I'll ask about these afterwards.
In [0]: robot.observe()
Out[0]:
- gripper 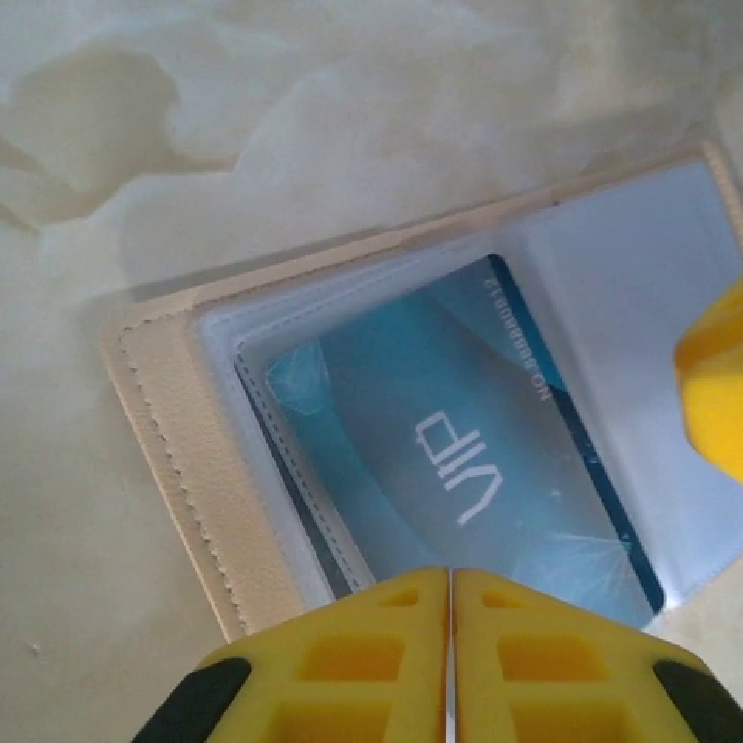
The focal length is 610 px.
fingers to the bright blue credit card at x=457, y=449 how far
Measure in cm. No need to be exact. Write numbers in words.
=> Three centimetres.
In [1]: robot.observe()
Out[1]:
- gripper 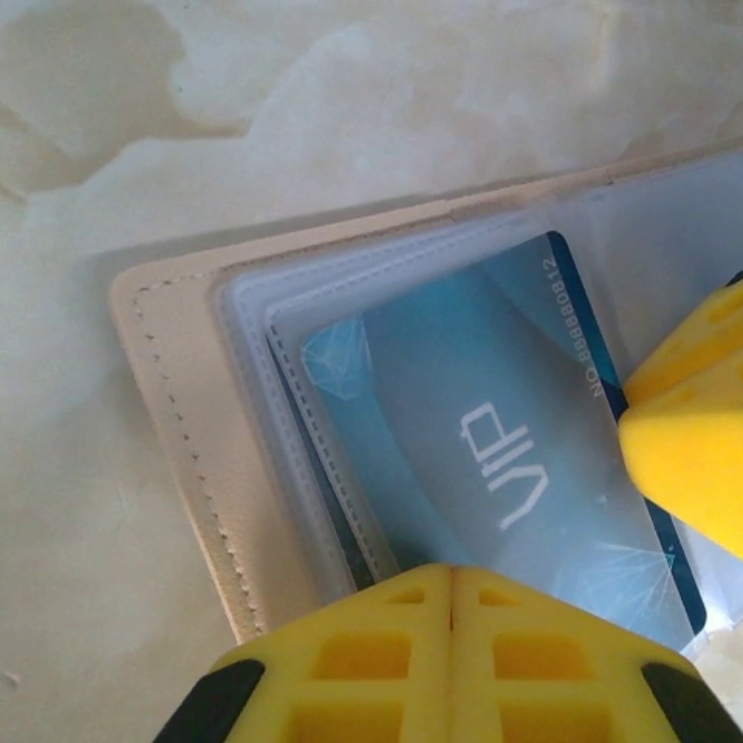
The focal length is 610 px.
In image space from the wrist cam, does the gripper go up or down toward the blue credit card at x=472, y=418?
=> Up.
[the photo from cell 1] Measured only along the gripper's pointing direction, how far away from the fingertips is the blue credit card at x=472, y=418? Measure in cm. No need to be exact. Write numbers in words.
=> Two centimetres.
